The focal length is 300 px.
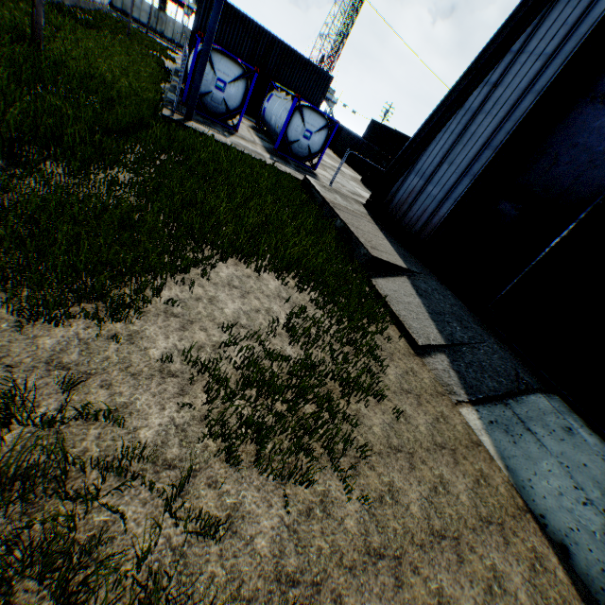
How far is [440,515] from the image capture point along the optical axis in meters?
3.71

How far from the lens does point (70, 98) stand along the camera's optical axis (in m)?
7.75

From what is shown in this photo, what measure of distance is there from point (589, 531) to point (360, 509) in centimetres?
399

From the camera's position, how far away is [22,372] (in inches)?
108

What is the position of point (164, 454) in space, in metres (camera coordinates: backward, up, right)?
(-2.78, -1.39, -1.26)

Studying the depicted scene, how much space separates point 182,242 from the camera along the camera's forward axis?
5.36 m

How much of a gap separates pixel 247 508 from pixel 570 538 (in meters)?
4.90

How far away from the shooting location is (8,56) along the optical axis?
788 centimetres

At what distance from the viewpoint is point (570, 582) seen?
386 centimetres

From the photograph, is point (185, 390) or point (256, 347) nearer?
point (185, 390)

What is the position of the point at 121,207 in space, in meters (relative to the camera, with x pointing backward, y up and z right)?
(-5.05, 1.59, -3.02)

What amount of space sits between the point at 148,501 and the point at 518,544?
4.60m

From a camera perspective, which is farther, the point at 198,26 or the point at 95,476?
the point at 198,26

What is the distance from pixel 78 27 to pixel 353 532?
26.0 m

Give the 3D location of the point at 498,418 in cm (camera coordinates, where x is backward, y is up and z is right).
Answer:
(-580, -222, 376)

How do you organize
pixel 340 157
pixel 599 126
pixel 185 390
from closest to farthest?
pixel 185 390
pixel 599 126
pixel 340 157

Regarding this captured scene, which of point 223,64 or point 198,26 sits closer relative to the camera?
point 223,64

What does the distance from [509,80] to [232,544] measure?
1385 centimetres

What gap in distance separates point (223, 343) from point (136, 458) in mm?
1772

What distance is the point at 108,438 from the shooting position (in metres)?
2.66

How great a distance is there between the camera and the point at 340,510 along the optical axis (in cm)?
315

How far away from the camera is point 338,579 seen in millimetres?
2672

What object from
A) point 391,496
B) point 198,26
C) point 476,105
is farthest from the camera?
point 198,26
